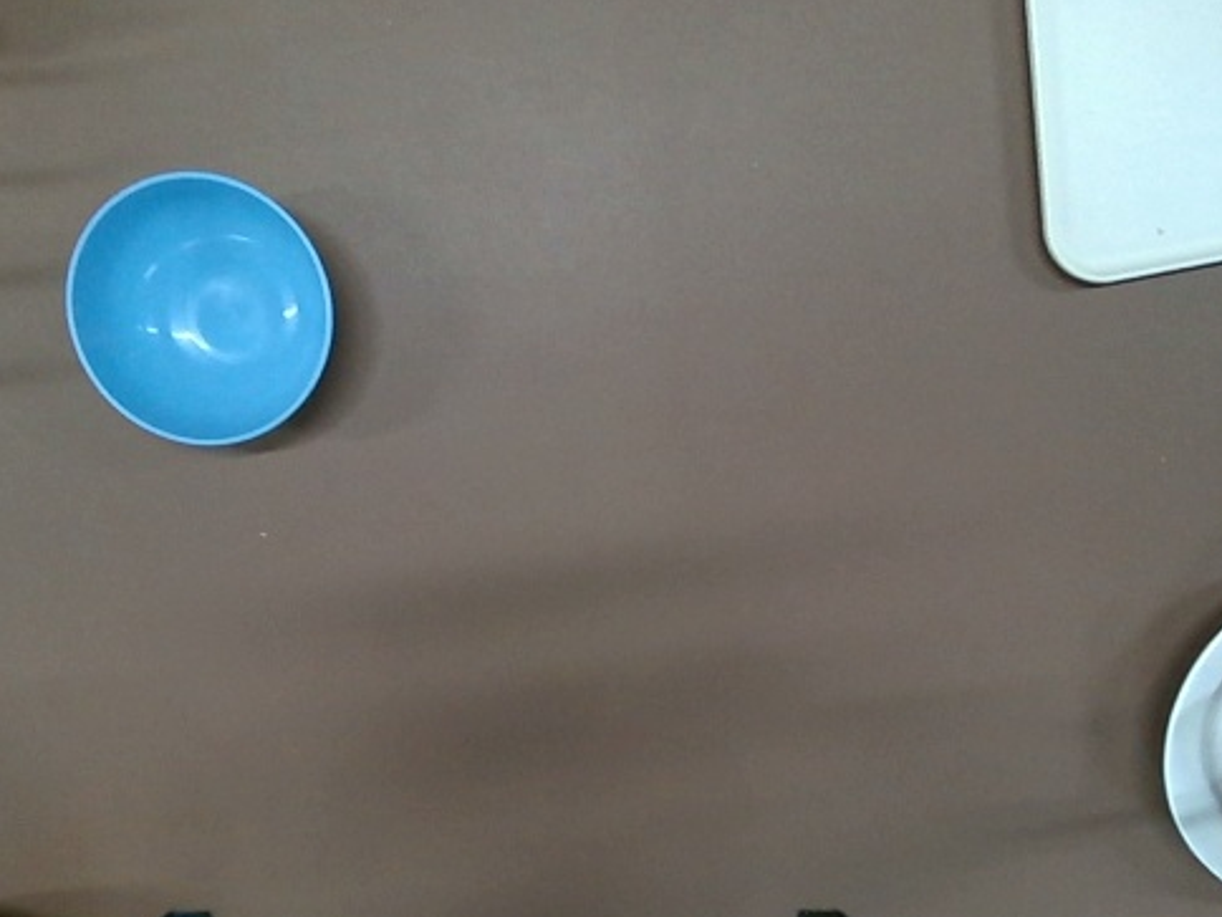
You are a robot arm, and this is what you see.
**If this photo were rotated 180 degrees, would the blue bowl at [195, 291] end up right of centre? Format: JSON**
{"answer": "yes"}

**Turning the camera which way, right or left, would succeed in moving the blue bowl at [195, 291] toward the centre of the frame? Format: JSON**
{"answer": "left"}

